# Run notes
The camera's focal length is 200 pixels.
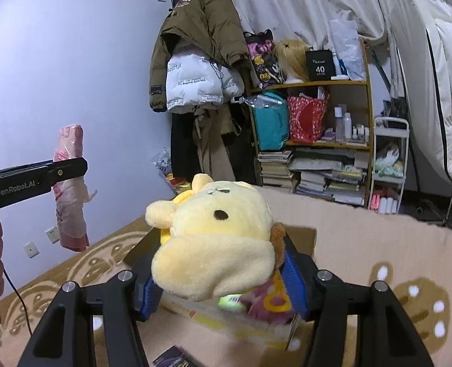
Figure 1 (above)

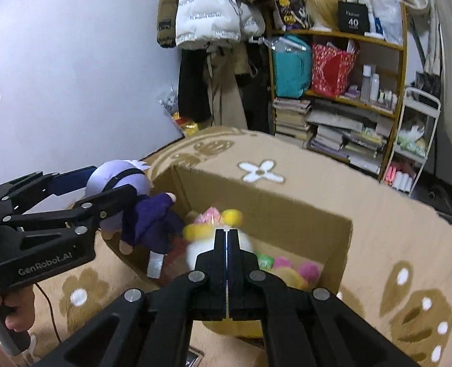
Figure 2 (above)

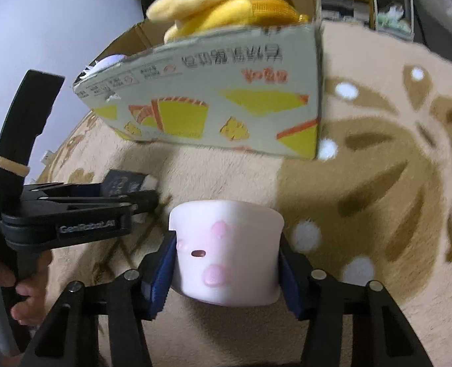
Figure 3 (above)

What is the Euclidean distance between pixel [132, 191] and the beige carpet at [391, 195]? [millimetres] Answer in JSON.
{"estimate_mm": 207}
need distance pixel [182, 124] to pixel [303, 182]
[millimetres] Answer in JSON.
{"estimate_mm": 111}
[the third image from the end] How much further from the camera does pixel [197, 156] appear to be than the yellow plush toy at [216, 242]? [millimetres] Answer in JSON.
{"estimate_mm": 1194}
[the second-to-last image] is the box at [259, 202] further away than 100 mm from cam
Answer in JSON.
{"estimate": true}
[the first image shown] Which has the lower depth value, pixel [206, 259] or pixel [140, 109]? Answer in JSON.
{"estimate": "pixel [206, 259]"}
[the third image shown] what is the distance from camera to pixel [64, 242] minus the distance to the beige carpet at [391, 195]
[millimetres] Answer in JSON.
{"estimate_mm": -26}
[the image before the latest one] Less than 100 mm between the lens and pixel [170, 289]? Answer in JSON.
{"estimate": true}
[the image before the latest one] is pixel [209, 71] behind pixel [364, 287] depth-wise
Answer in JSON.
{"estimate": true}
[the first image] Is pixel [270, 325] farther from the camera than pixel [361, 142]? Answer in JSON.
{"estimate": false}
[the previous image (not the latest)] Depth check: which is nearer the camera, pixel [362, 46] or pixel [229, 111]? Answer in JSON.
{"estimate": "pixel [362, 46]"}
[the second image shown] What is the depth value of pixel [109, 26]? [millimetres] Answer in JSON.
{"estimate_mm": 742}
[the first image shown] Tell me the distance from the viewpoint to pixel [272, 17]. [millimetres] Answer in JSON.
{"estimate_mm": 934}
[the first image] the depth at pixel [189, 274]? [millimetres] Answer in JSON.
{"estimate_mm": 71}
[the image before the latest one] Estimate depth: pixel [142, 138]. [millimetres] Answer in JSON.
{"estimate_mm": 1221}
